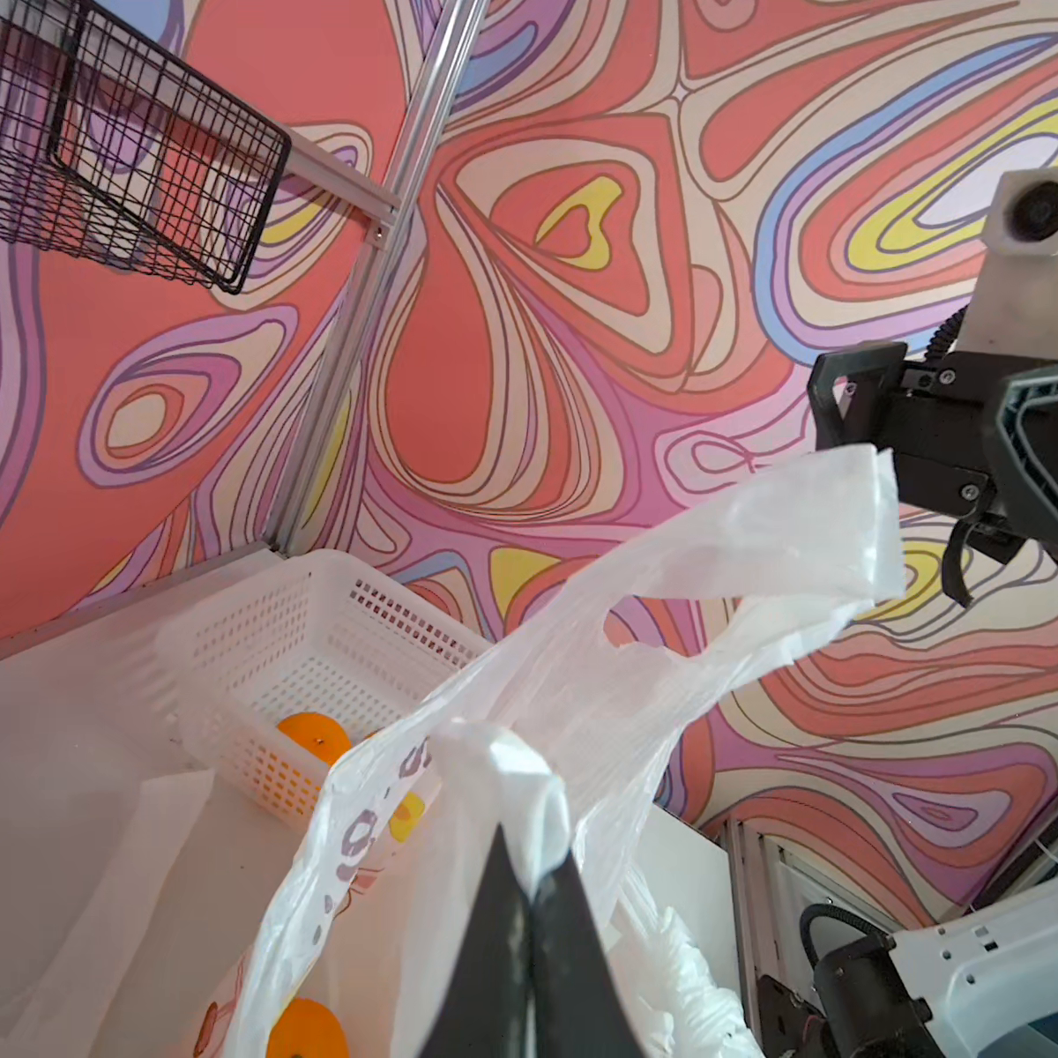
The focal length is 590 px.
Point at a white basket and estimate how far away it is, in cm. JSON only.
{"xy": [316, 637], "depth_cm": 67.5}
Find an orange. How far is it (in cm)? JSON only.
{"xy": [327, 733], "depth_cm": 50.9}
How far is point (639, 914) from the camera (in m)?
0.316
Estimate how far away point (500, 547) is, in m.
0.788
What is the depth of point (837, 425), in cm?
26.4
